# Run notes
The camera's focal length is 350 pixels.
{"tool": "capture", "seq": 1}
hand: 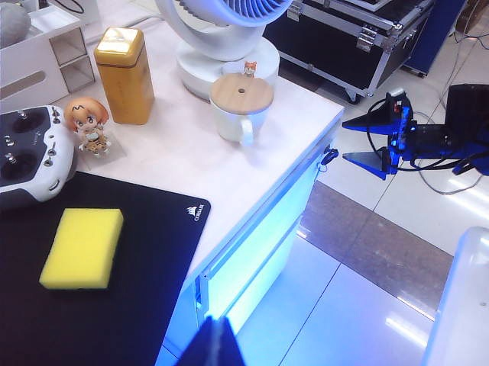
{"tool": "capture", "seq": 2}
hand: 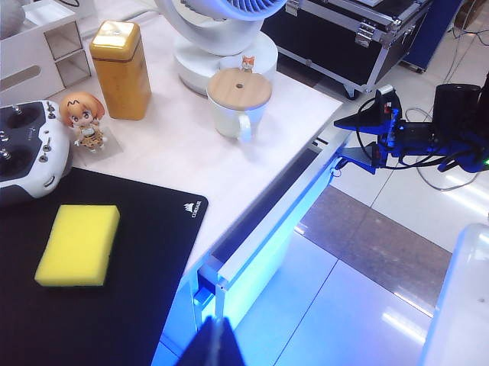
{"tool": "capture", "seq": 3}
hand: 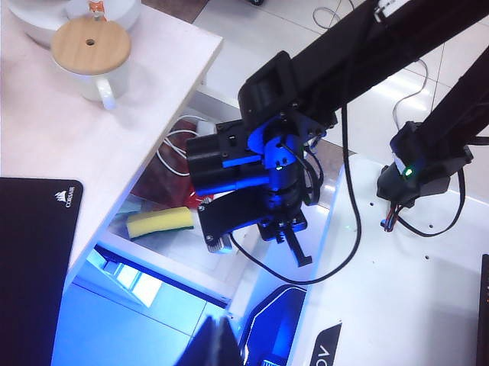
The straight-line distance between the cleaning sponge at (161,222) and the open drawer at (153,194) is 0.08 meters.
